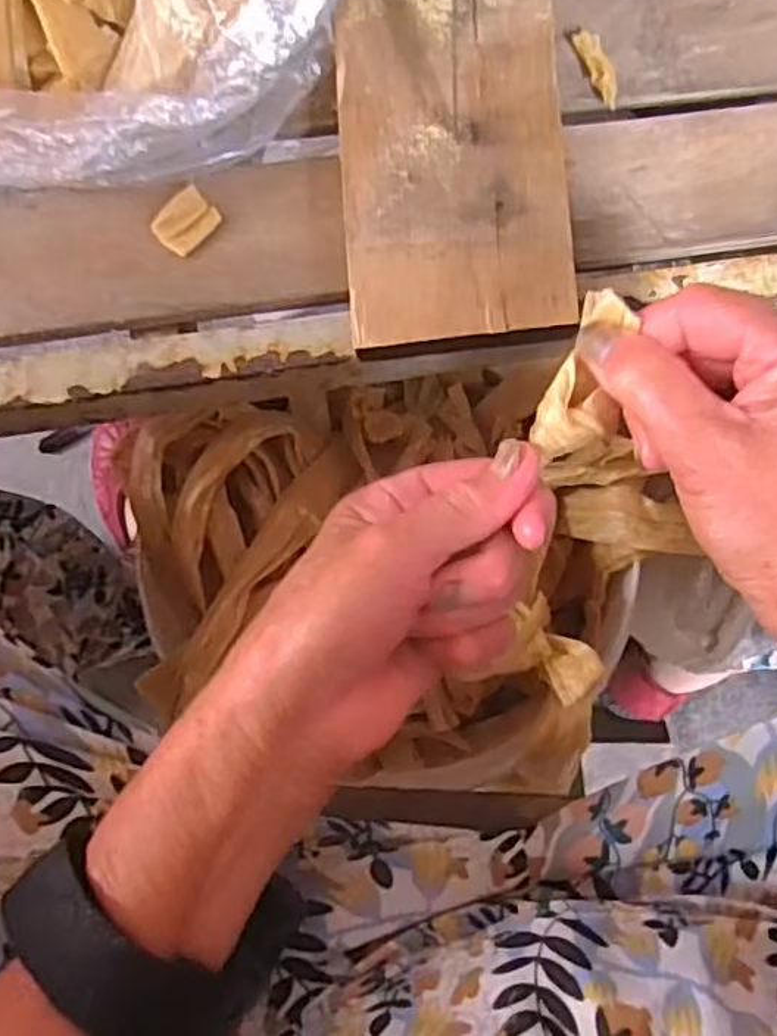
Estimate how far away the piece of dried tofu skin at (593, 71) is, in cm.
34.4
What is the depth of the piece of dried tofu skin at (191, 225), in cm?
32.6
